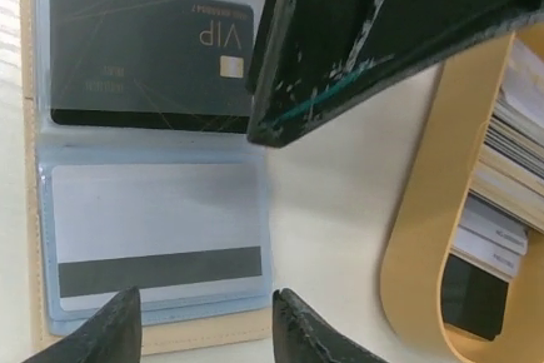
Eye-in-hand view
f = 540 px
Which side of the fingers is the card holder at (149, 192) on, and how far over? Answer: 0.023 meters left, more or less.
How far is it from the fingertips to the black card at (153, 46)? Answer: Around 0.114 meters, I'd say.
Report the distance the card holder at (149, 192) lies ahead of the fingertips along the gripper's heading. Answer: Estimated 0.067 meters.
